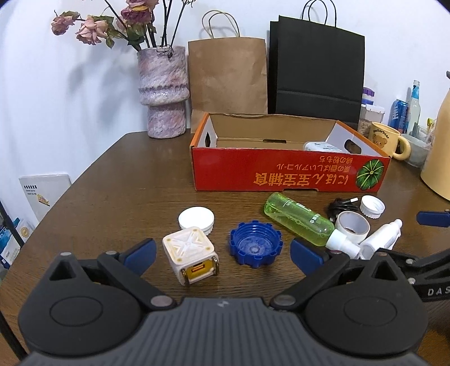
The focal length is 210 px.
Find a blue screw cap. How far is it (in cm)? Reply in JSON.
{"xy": [255, 243], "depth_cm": 21.2}
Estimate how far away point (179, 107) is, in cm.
52.1
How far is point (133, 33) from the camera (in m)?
0.375
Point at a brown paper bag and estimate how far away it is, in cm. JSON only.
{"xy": [227, 69], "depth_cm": 48.4}
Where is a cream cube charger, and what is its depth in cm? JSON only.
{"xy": [191, 254], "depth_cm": 17.4}
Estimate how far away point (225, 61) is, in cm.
47.6
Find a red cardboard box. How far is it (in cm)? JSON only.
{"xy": [236, 153], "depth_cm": 27.9}
